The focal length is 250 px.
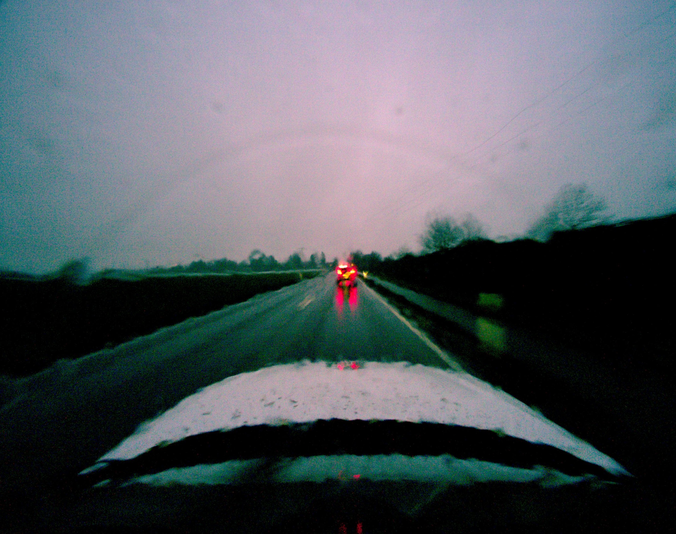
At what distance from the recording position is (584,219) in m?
26.6

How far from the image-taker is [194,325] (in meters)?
7.67

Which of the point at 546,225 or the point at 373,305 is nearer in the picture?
the point at 373,305

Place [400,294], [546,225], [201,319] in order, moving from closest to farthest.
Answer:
1. [201,319]
2. [400,294]
3. [546,225]

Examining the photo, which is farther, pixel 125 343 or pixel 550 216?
pixel 550 216

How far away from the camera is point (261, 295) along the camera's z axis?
17210mm

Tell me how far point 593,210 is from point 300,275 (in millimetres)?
33724

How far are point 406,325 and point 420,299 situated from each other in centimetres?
672

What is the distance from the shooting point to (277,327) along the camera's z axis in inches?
259

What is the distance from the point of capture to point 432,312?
8.59 m

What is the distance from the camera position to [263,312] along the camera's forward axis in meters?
8.87

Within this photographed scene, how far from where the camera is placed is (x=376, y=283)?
22668mm

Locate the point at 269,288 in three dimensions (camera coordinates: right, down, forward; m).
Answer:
(-5.95, 1.83, 20.54)

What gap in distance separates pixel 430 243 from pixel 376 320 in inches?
882

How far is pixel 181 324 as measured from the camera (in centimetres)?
785

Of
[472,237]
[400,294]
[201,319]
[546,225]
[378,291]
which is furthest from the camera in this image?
[472,237]

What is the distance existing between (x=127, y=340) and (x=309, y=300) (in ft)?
21.8

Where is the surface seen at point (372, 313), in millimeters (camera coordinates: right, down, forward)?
(949, 1507, 8061)

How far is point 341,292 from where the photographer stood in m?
21.5

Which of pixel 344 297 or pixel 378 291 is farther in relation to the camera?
pixel 344 297

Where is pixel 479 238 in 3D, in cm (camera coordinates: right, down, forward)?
(1619, -315, 3000)

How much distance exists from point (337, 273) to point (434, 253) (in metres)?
11.1

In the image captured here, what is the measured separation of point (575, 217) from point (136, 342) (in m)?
37.4
